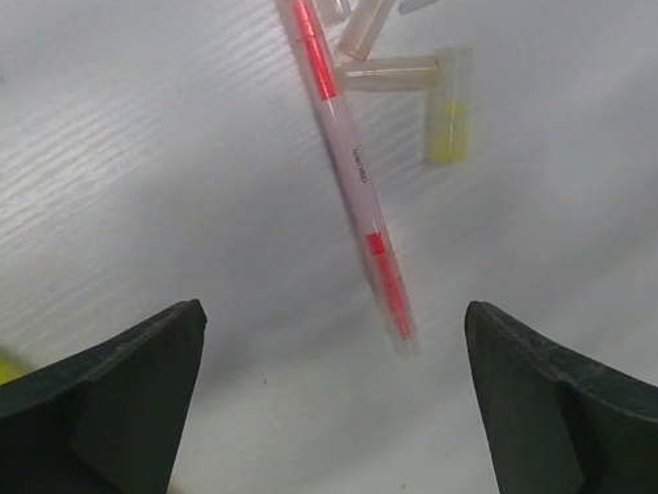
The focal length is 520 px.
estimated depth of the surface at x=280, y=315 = 19 cm
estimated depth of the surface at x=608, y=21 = 19 cm
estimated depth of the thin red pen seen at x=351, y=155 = 18 cm
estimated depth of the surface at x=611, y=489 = 7 cm
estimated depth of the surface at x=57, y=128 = 16 cm
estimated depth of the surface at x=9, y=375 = 17 cm
